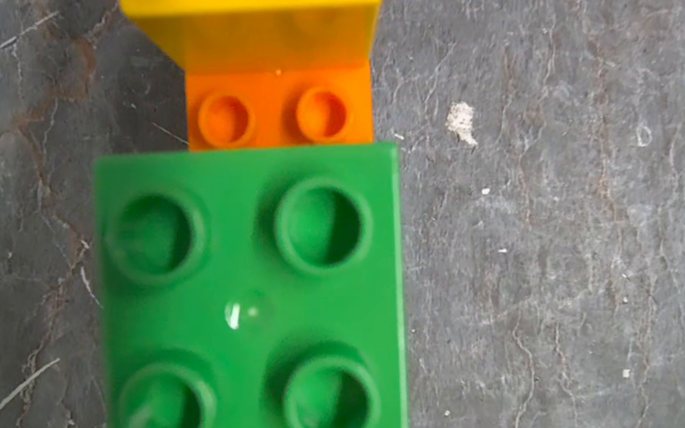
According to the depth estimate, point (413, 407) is 15.3 cm from the camera.
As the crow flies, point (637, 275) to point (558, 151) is 3.9 cm.
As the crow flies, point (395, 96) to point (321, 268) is 9.8 cm.
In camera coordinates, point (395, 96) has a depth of 15.3 cm.
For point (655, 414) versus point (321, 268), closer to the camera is point (321, 268).
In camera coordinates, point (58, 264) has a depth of 15.1 cm.
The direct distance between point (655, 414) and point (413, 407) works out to 6.7 cm.
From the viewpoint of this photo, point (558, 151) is 15.4 cm away.
